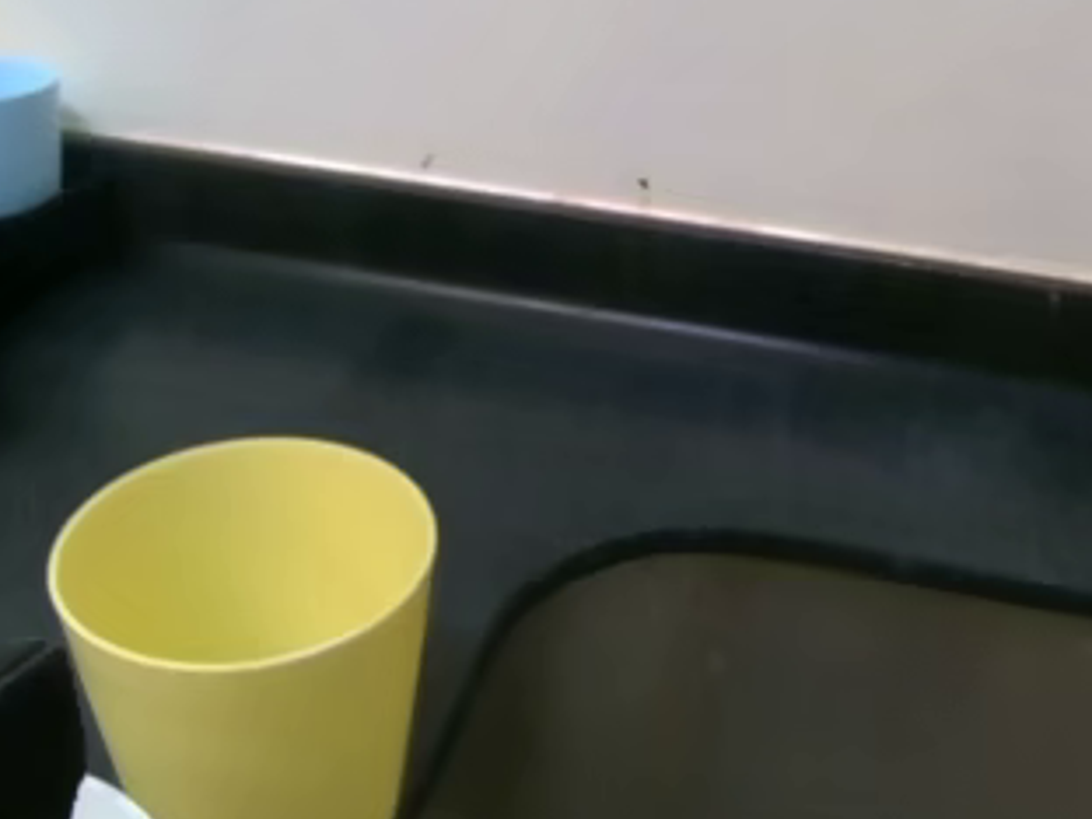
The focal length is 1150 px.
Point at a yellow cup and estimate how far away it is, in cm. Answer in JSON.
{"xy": [243, 561], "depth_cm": 27.2}
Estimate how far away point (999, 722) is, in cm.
38.2
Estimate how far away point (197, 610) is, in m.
0.27
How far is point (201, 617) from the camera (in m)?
0.27
